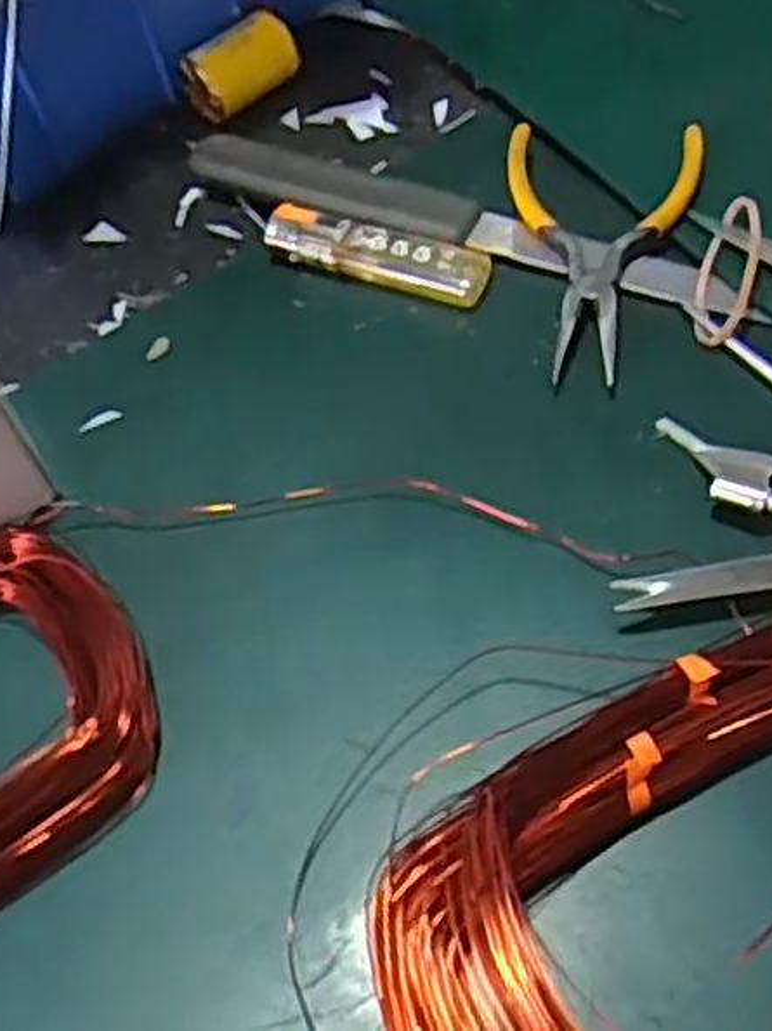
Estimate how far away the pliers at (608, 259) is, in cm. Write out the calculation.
Edge pixels: (698, 124), (553, 384)
True size across the line of sight ≈ 10.9 cm
Size in pixels = √((698 − 553)² + (384 − 124)²) = 298 px
Focal length ≈ 1190 px
Depth = focal length × true size ÷ size in pixels = 1190 × 10.9 ÷ 298 = 43.5 cm
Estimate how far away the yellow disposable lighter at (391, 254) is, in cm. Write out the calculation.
Edge pixels: (265, 224), (488, 285)
True size across the line of sight ≈ 8.6 cm
Size in pixels = √((488 − 265)² + (285 − 224)²) = 231 px
Depth = focal length × true size ÷ size in pixels = 1190 × 8.6 ÷ 231 = 44.3 cm
